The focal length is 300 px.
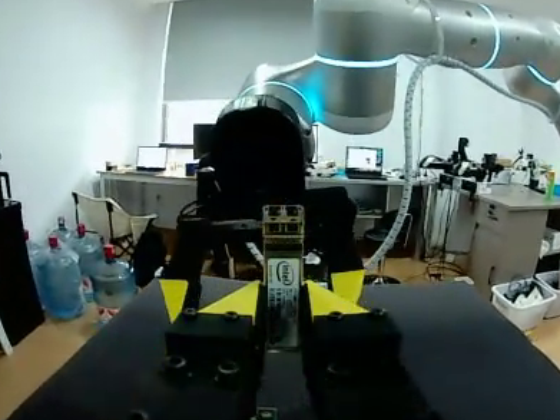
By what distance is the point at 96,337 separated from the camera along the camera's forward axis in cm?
37.1

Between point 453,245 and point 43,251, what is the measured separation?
2.81 m

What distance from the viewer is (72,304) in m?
1.41

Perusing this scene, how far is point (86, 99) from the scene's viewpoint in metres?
2.04

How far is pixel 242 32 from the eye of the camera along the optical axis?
2.63 meters

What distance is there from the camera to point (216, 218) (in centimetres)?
23.2

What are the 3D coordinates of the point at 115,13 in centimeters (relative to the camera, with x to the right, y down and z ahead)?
(-159.8, -180.4, 209.8)

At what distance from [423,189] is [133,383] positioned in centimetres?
257.2

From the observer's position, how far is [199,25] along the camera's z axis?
265.3cm

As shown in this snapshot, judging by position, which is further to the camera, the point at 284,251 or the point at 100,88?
the point at 100,88

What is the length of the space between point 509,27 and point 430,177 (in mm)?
2322

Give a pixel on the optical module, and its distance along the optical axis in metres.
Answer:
(282, 247), 0.109 metres

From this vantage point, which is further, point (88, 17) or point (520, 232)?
point (88, 17)

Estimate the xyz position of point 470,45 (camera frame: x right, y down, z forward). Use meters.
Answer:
(0.239, -0.195, 0.277)

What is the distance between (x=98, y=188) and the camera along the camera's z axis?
2.37 meters

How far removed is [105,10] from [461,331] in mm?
3137

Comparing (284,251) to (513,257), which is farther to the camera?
(513,257)

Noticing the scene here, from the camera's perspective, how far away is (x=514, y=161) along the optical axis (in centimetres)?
218.1
